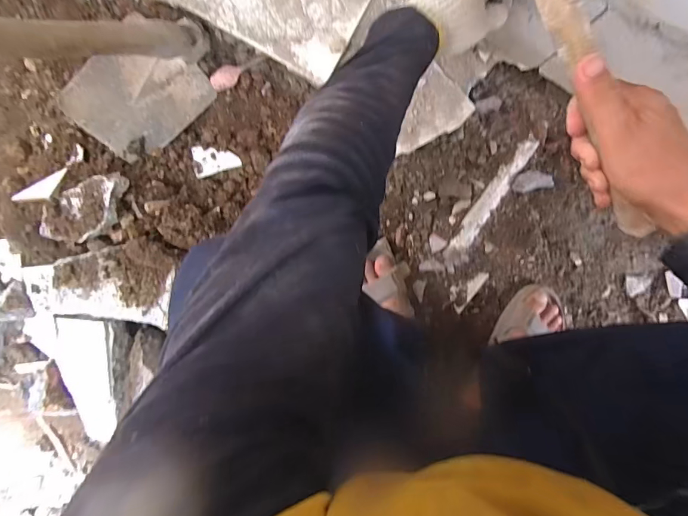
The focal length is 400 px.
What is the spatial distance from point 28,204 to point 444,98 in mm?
696

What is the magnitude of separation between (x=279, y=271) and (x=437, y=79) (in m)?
0.498

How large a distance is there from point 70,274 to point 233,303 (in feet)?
2.012

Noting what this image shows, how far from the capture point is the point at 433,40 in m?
0.377

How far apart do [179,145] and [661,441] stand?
798 millimetres

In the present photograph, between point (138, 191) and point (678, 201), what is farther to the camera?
point (138, 191)

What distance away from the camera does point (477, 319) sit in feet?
2.318

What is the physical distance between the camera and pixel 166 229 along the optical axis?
0.674 meters

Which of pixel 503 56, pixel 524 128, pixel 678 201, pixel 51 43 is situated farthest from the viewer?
pixel 524 128

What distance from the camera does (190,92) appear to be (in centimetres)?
71.4

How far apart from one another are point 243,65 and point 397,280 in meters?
0.450

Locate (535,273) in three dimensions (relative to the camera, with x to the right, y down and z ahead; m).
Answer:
(0.345, 0.027, 0.690)

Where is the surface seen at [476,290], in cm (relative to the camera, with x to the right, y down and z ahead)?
(24.0, 5.7, 70.2)

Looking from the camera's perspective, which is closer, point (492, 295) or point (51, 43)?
point (51, 43)

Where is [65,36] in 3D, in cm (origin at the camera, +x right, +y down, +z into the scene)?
(-28.4, -22.9, 42.3)

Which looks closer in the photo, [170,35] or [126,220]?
[170,35]

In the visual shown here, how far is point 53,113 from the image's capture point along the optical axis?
74.4 cm

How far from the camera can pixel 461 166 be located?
26.78 inches

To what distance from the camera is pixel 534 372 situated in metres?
0.472

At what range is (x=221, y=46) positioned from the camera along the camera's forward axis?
0.674 metres

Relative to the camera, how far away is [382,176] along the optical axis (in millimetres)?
326

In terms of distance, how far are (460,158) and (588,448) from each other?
0.461 metres

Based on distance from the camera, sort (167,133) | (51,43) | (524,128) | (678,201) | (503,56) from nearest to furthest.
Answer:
1. (678,201)
2. (51,43)
3. (503,56)
4. (524,128)
5. (167,133)
